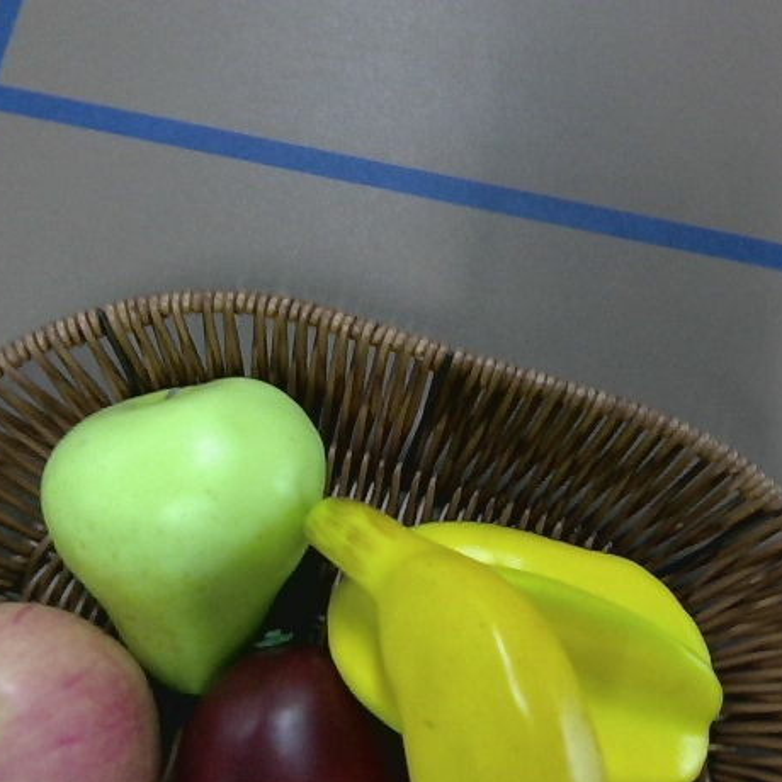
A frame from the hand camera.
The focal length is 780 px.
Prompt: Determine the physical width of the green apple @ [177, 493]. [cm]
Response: The green apple @ [177, 493] is roughly 7.3 centimetres across.

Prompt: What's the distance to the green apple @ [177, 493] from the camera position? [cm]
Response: The green apple @ [177, 493] sits 19.1 centimetres from the camera.

